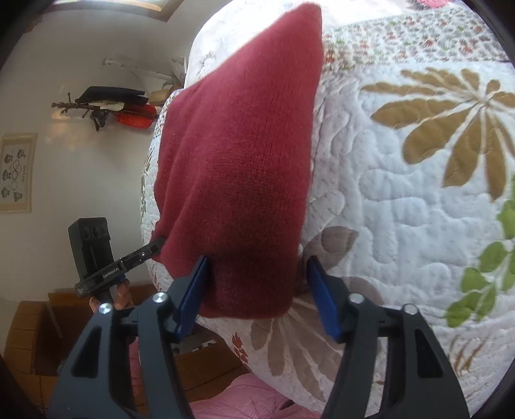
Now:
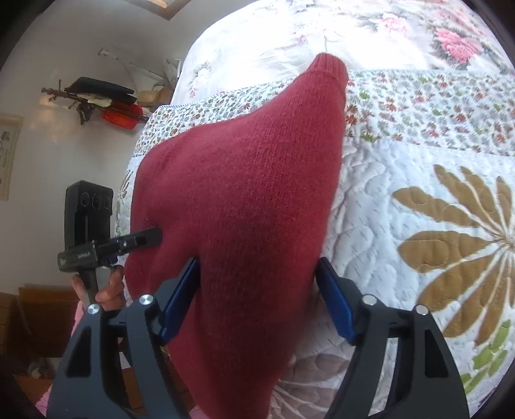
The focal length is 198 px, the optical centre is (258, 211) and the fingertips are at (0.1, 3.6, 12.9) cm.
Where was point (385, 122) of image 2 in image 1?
[359, 56]
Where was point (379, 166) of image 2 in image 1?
[351, 78]
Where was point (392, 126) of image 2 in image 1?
[365, 57]
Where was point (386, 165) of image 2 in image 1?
[357, 77]
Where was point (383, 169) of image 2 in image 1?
[354, 79]
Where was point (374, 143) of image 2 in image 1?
[350, 70]
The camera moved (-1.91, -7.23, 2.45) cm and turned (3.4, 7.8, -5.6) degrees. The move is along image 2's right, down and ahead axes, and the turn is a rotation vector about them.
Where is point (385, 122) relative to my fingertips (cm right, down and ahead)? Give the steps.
Same point in image 1: (359, 56)
Lens distortion: too large to triangulate
Estimated depth ≈ 16.4 cm
Right of the camera ≈ 13.6 cm
Down from the camera ≈ -9.5 cm
Offset = (right, down, depth) - fingertips = (13.6, -9.5, 16.4) - (0.1, 3.6, 12.9) = (13.5, -13.1, 3.5) cm
Would closing now pinch that exact spot? no
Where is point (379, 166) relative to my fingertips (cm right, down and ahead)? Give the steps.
Same point in image 1: (351, 78)
Lens distortion: too large to triangulate
Estimated depth ≈ 13.6 cm
Right of the camera ≈ 9.8 cm
Down from the camera ≈ -3.6 cm
Offset = (right, down, depth) - fingertips = (9.8, -3.6, 13.6) - (0.1, 3.6, 12.9) = (9.7, -7.2, 0.7) cm
Would closing now pinch that exact spot? no
